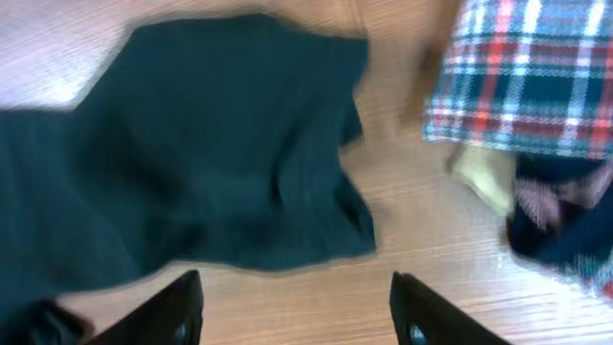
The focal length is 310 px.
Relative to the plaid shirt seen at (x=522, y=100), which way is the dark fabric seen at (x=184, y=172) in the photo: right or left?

Left.

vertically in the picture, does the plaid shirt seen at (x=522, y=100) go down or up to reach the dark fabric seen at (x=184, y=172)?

Down.

